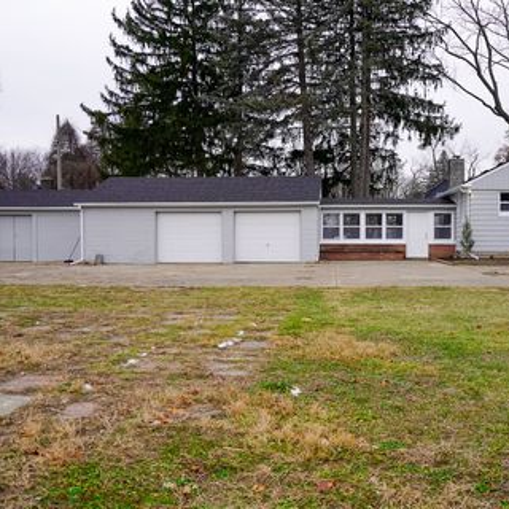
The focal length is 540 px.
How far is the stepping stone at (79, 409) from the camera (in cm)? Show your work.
Opposite edges: (61, 411), (97, 408)
Physical size ≈ 23.8 cm
Apparent size = √((97 - 61)² + (411 - 408)²) = 36 px
Distance = focal length · physical size / apparent size = 540 · 23.8 / 36 = 357.0 cm
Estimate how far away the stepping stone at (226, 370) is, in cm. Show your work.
Opposite edges: (207, 368), (249, 373)
Physical size ≈ 36.5 cm
Apparent size = √((249 - 207)² + (373 - 368)²) = 42 px
Distance = focal length · physical size / apparent size = 540 · 36.5 / 42 = 469.3 cm
